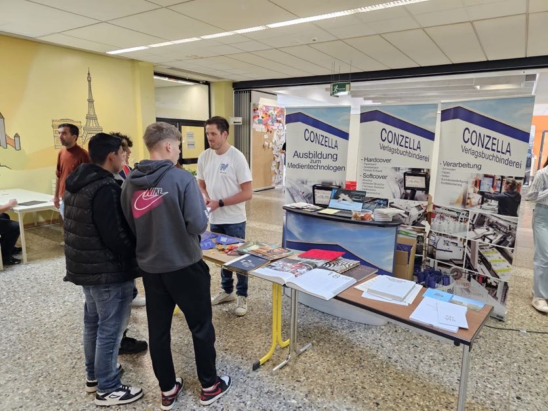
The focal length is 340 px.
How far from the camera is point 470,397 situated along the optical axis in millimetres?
2033

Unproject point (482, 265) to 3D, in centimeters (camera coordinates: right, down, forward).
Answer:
(178, 51, 296)

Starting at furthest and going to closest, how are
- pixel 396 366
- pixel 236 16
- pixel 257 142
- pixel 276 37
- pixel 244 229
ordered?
pixel 257 142, pixel 276 37, pixel 236 16, pixel 244 229, pixel 396 366

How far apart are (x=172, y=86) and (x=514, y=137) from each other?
315 inches

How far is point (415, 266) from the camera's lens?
128 inches

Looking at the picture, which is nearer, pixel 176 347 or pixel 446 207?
pixel 176 347

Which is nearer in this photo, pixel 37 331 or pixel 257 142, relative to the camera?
pixel 37 331

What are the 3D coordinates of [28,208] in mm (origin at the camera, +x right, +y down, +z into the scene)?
(-2908, 39, 4086)

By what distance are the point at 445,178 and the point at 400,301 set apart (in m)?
1.80

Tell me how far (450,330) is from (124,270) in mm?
1594

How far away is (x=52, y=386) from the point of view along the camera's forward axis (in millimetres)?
2074

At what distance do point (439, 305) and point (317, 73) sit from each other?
6.57 metres

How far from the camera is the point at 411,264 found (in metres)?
3.09

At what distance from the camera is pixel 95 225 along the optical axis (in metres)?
1.73

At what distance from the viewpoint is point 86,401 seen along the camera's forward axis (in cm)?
196

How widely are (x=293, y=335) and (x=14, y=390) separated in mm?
1704

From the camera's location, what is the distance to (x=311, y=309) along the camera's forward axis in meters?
3.07

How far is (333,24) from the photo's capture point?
4.17 meters

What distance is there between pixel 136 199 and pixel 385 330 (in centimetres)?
215

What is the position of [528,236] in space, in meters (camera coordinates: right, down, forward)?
(4.42, 0.55, 6.00)

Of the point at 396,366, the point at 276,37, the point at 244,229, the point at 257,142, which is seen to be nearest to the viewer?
the point at 396,366

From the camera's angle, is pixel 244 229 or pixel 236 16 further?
pixel 236 16

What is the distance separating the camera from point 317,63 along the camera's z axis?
251 inches
